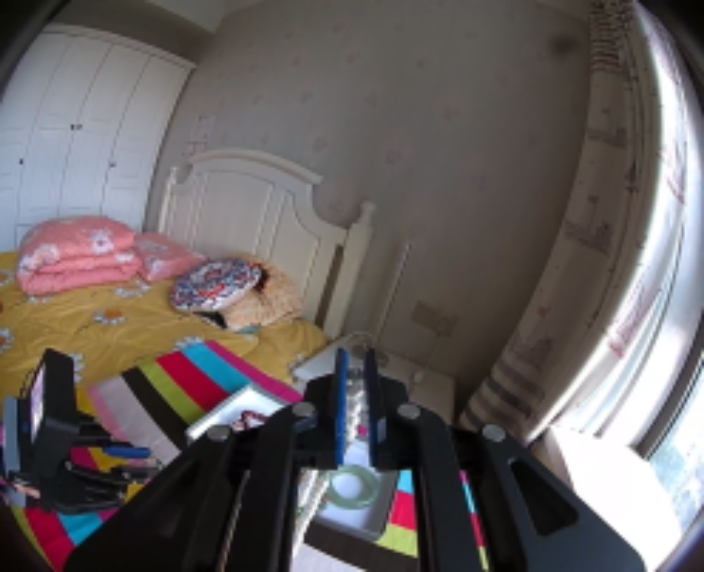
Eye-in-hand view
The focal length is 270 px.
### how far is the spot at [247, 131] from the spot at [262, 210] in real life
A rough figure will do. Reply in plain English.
approx 55cm

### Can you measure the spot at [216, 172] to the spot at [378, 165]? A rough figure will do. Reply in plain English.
Somewhere around 96cm.

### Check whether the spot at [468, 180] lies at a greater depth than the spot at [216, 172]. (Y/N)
N.

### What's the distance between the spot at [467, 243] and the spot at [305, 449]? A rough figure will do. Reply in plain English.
~103cm

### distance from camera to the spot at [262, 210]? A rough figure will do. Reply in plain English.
Maybe 122cm.

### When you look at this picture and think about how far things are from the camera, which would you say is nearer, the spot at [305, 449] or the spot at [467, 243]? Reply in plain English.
That's the spot at [305, 449].

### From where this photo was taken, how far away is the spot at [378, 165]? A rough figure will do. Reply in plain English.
Close to 105cm.

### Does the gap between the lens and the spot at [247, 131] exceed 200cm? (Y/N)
N.

